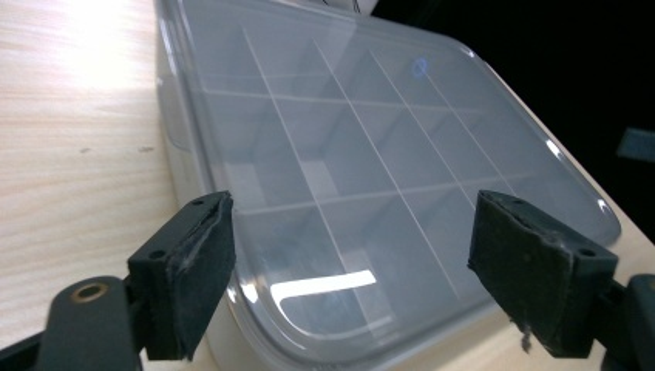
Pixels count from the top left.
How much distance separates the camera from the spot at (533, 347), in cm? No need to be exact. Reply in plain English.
In this image, the depth of the spot at (533, 347) is roughly 26cm.
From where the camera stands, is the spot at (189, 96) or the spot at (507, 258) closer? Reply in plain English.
Of the spot at (507, 258) and the spot at (189, 96), the one nearer the lens is the spot at (507, 258).
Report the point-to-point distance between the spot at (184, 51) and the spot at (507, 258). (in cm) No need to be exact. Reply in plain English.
Going straight from the spot at (184, 51) to the spot at (507, 258) covers 16cm.
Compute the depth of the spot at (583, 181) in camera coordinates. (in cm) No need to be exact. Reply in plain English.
The z-distance from the camera to the spot at (583, 181) is 29cm.
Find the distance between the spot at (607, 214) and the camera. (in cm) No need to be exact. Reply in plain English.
From the lens, the spot at (607, 214) is about 27cm away.
